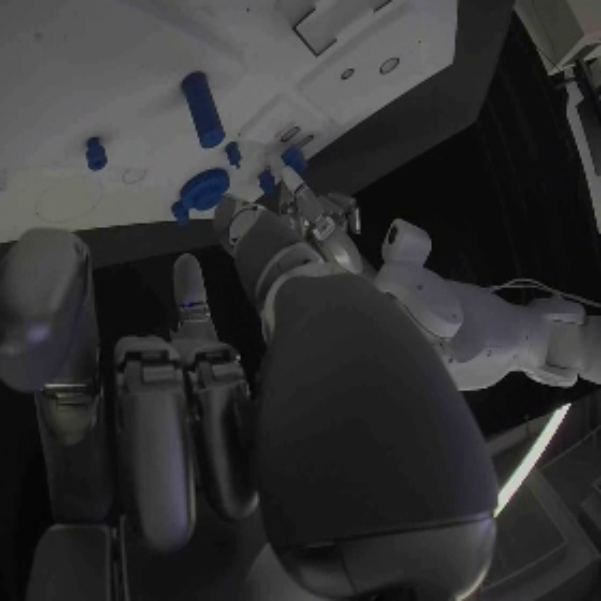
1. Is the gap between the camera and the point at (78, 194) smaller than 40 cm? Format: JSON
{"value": true}
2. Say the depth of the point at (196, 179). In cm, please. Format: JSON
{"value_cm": 28.9}
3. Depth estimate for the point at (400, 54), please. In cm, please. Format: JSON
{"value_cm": 24.0}
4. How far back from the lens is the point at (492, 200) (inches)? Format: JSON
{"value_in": 47.5}
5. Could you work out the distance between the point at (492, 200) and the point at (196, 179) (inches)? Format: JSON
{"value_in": 55.8}
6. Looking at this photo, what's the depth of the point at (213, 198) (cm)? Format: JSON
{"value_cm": 32.6}
